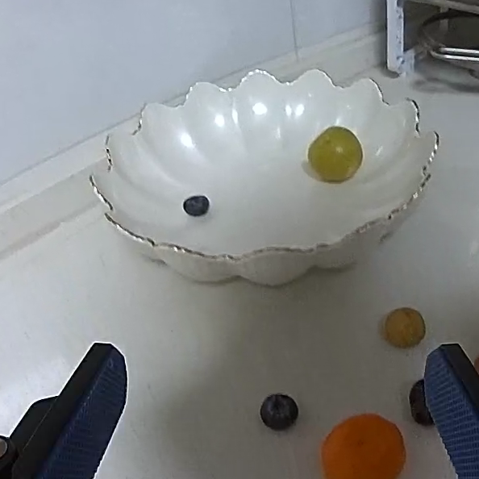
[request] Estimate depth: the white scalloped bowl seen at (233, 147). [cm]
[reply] 50 centimetres
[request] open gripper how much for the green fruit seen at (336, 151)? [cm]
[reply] 5 centimetres
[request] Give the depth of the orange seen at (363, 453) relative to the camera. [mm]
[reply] 226 millimetres
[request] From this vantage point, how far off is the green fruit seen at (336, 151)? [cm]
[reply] 43 centimetres
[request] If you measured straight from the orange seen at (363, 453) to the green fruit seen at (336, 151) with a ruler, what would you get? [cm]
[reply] 27 centimetres
